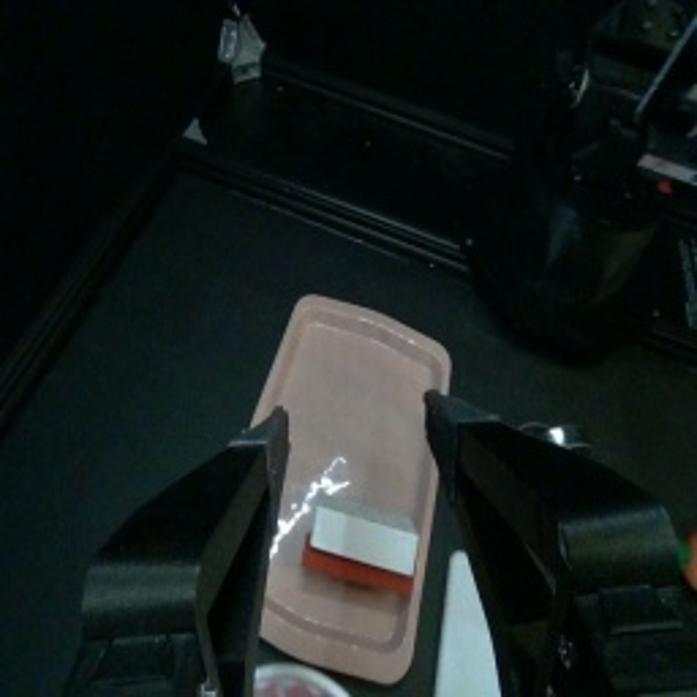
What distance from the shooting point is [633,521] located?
7.3 cm

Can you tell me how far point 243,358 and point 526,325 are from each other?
0.267 m

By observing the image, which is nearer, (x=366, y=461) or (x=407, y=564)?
(x=407, y=564)

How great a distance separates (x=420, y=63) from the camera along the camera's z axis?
0.526 meters

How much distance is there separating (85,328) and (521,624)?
400mm

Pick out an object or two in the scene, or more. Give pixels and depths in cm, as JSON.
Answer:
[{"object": "pink tray", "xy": [341, 382], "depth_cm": 37.7}]

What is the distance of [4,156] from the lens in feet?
1.020

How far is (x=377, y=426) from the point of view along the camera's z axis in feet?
1.189

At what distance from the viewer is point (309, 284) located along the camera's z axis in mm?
423

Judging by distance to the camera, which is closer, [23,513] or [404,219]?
[23,513]

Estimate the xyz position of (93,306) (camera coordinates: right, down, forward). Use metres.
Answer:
(-0.236, -0.031, 0.391)

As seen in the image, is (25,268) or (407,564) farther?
(25,268)

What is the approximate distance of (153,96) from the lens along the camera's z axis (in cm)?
44.1

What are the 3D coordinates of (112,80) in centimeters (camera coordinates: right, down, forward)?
(-21.7, -18.6, 38.6)

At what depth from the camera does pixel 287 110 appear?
0.535 m

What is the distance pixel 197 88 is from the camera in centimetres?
50.8

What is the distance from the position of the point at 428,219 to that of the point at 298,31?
261 mm

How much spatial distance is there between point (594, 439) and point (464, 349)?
0.422ft
